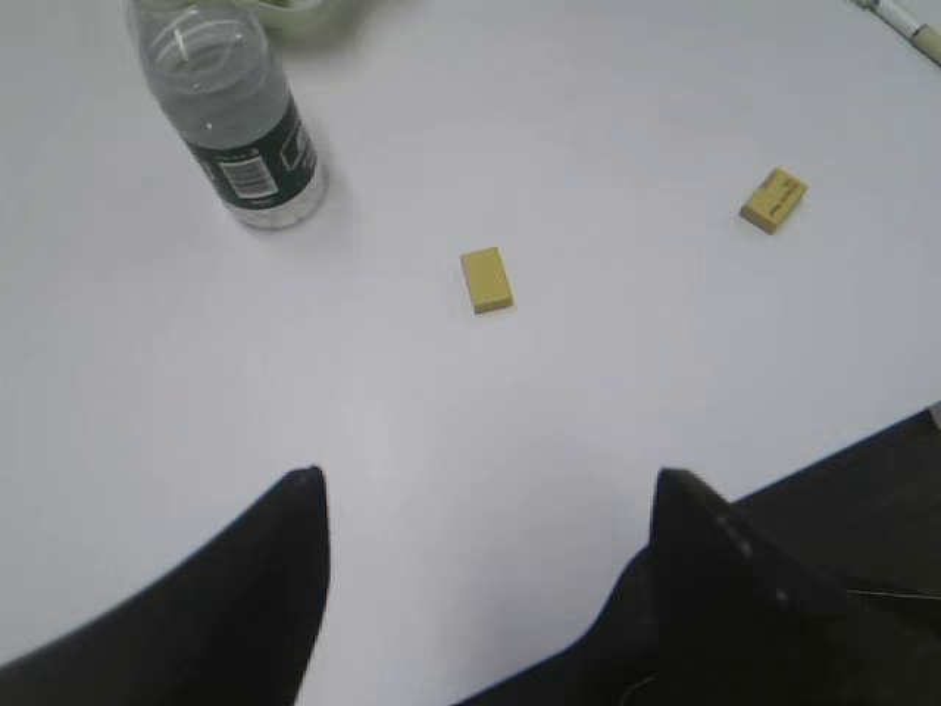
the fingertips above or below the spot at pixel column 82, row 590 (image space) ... above
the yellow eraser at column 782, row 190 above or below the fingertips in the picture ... above
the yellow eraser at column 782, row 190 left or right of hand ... right
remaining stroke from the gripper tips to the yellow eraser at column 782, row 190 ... 298 mm
